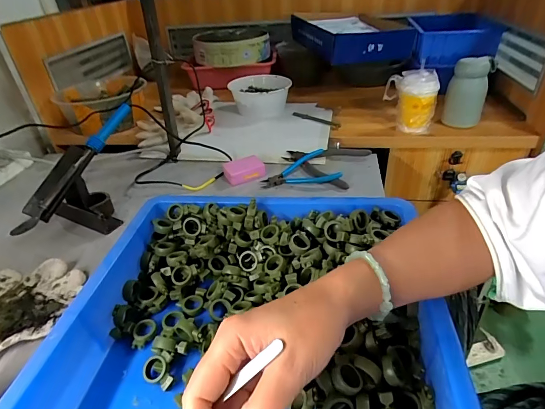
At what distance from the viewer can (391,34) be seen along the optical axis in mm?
885

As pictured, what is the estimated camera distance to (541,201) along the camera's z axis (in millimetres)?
264

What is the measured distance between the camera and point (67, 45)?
1015 millimetres

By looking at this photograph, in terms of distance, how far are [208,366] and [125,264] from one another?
271 mm

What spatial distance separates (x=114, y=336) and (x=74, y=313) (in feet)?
0.231

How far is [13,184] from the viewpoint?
759mm

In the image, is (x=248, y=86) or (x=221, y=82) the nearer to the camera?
(x=248, y=86)

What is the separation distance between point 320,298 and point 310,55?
35.98 inches

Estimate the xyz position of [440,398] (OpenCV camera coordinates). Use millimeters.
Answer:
(138, 159, 283)

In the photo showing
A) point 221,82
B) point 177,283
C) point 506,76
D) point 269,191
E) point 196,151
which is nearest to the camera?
point 177,283

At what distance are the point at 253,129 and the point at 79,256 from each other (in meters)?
0.493

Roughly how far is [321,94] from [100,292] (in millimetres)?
875

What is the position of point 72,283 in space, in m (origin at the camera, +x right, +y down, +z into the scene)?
(-0.278, 0.110, 0.480)

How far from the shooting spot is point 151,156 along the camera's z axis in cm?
81.8

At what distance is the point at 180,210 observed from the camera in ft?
1.605

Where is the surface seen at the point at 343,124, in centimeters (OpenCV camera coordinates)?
(17.6, -20.0, 86.2)

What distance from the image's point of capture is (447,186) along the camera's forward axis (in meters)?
0.849

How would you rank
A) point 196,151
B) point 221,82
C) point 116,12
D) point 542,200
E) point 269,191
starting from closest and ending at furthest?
point 542,200 < point 269,191 < point 196,151 < point 221,82 < point 116,12

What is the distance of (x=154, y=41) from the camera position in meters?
0.699

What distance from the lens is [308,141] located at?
858mm

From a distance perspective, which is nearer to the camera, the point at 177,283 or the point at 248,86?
the point at 177,283

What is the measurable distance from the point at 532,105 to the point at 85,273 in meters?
0.941

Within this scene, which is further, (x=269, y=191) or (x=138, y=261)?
(x=269, y=191)
